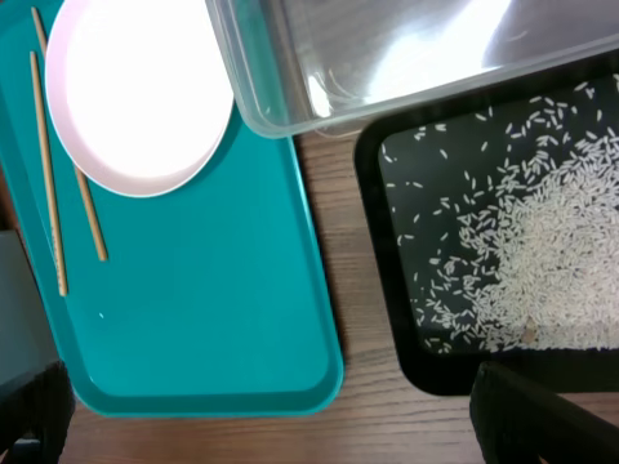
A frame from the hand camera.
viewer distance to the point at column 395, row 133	0.29m
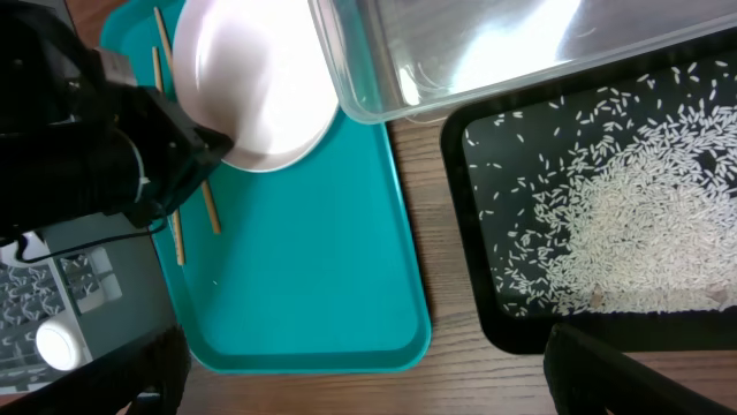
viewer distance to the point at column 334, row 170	0.34m
